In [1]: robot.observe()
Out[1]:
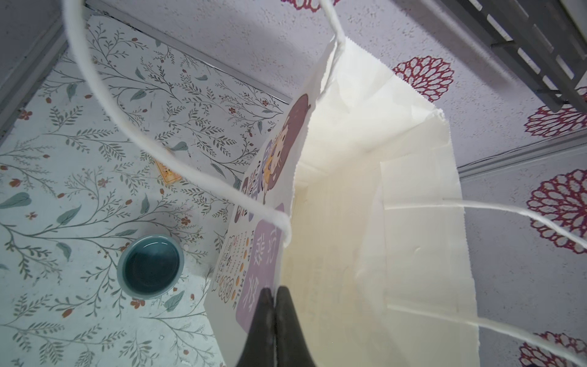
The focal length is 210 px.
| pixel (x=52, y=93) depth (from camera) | 334 mm |
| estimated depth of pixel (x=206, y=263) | 360 mm |
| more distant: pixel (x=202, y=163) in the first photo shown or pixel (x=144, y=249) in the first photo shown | Pixel (x=202, y=163) in the first photo shown |
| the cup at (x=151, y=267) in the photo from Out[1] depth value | 321 mm |
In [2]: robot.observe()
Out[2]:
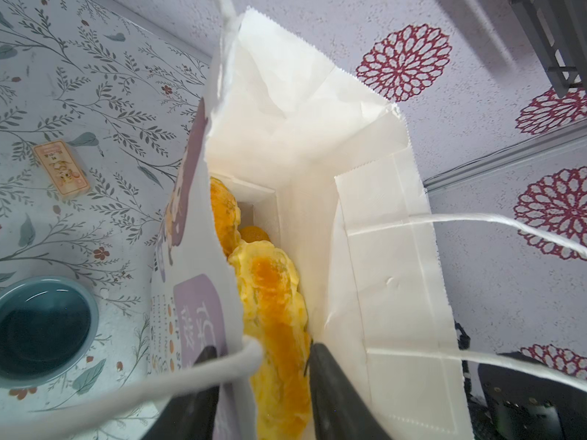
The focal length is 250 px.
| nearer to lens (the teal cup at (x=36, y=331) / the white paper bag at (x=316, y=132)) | The white paper bag |
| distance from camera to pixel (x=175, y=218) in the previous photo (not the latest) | 359 mm |
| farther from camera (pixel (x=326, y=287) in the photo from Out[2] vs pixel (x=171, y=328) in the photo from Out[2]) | Pixel (x=326, y=287) in the photo from Out[2] |
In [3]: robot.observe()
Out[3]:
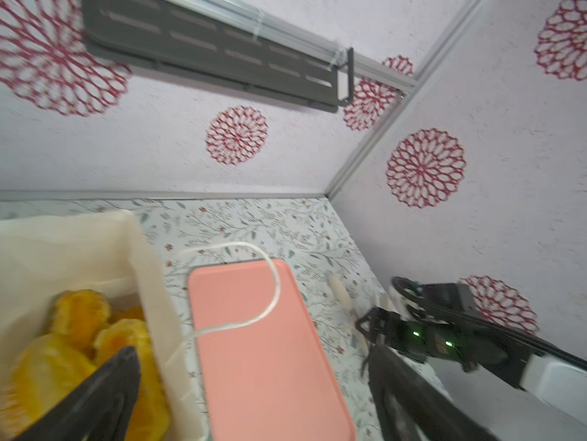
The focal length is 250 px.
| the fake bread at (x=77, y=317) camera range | 277 mm |
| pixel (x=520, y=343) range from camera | 391 mm |
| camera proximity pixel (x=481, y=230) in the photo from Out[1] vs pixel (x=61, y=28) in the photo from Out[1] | Pixel (x=61, y=28) in the photo from Out[1] |
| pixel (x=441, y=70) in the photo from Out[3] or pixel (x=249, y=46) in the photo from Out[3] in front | Pixel (x=249, y=46) in the photo from Out[3] |
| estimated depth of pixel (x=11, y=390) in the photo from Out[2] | 196 mm |
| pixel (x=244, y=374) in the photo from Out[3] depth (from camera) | 457 mm |
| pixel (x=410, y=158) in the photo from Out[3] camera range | 787 mm |
